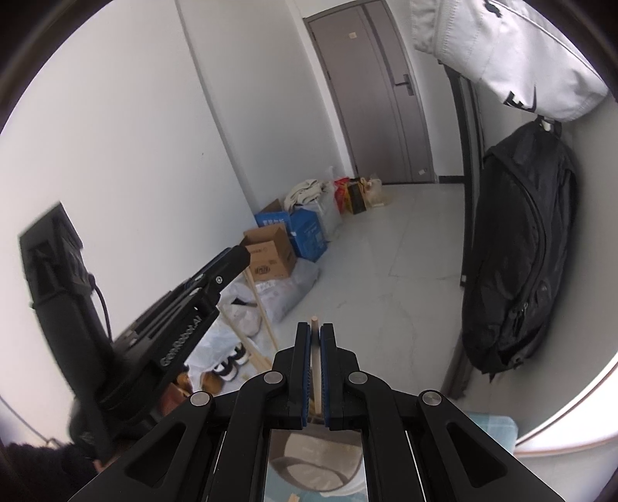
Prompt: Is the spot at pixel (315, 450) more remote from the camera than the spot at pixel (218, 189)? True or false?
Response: False

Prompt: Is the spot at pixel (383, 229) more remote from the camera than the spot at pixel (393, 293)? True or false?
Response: True

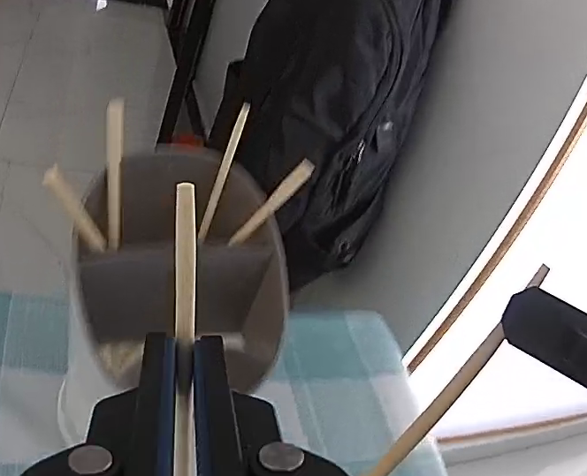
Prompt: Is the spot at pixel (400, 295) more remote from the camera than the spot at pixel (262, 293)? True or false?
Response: True

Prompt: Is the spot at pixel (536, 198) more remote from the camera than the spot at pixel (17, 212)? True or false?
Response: False

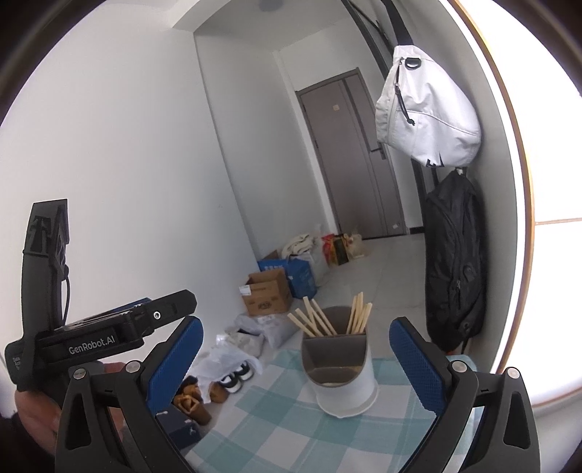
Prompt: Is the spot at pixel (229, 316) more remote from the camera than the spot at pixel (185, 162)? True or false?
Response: True

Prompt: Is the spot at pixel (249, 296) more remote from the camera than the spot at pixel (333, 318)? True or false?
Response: True

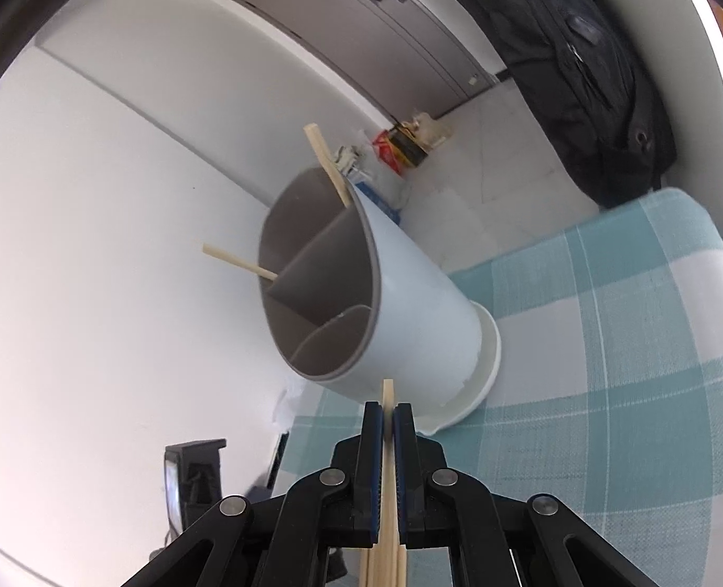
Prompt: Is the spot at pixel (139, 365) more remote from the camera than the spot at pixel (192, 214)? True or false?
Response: False

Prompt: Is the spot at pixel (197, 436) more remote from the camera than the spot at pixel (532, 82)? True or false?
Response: True

